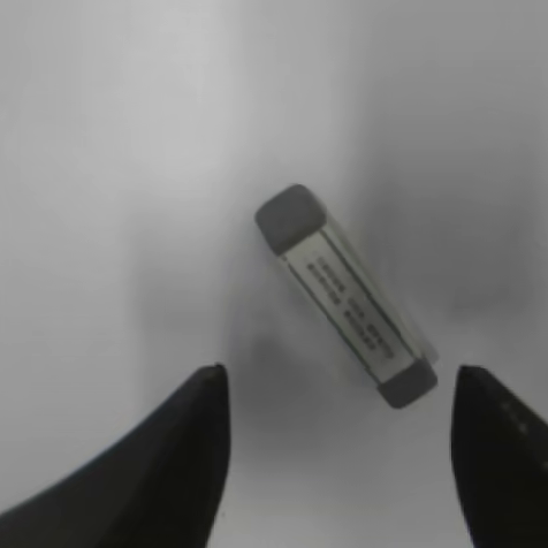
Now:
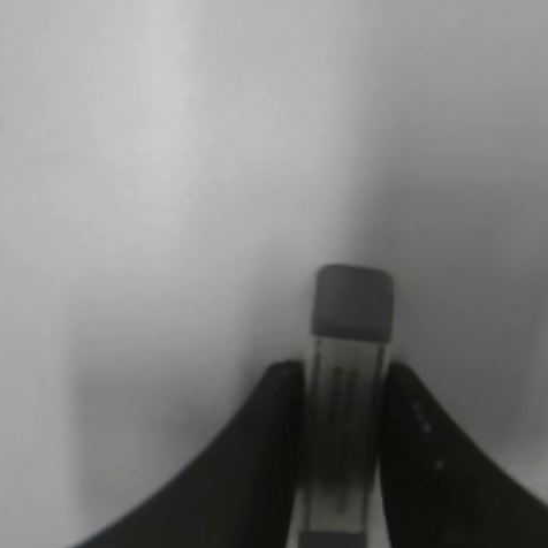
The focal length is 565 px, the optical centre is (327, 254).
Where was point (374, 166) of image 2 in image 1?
[313, 103]
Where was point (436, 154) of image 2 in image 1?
[359, 88]
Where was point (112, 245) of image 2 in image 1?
[122, 191]
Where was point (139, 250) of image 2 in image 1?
[144, 192]
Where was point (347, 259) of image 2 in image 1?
[303, 180]
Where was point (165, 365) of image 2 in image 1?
[175, 284]
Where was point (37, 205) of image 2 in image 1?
[62, 165]
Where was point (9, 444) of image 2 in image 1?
[60, 366]
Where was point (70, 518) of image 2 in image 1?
[115, 424]
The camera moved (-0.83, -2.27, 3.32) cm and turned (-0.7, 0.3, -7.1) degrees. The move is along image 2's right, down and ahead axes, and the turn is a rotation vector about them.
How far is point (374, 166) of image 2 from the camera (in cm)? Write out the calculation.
Same point in image 1: (313, 103)
Lens distortion: small
With the camera's turn undone = (313, 103) rotated by (0.7, -0.3, 7.1) degrees = (329, 95)
Disparity in y = 95 − 166 = -71 px
Pixels from centre = 95 − 254 = -159 px
Depth = (focal length × move down − pixels from centre × move ahead) / disparity = (565 × (-2.27) − (-159) × 3.32) / (-71) = (-1282.55 − (-527.88)) / (-71) = -754.67 / (-71) = 10.6 cm
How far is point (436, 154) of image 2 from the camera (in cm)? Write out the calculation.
Same point in image 1: (359, 88)
Lens distortion: small
With the camera's turn undone = (359, 88) rotated by (0.7, -0.3, 7.1) degrees = (377, 86)
Disparity in y = 86 − 154 = -68 px
Pixels from centre = 86 − 254 = -168 px
Depth = (focal length × move down − pixels from centre × move ahead) / disparity = (565 × (-2.27) − (-168) × 3.32) / (-68) = (-1282.55 − (-557.76)) / (-68) = -724.79 / (-68) = 10.7 cm
